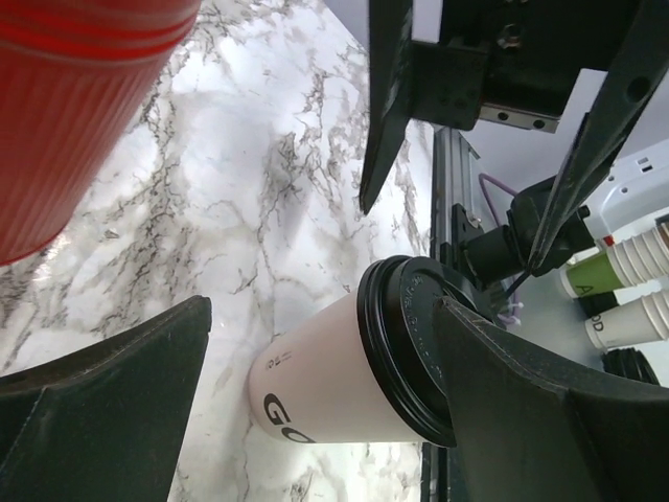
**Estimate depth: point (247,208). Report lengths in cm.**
30

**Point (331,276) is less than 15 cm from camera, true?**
no

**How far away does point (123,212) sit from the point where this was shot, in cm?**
23

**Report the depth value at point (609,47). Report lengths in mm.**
178

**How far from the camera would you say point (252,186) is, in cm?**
31

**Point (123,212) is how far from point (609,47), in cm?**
26

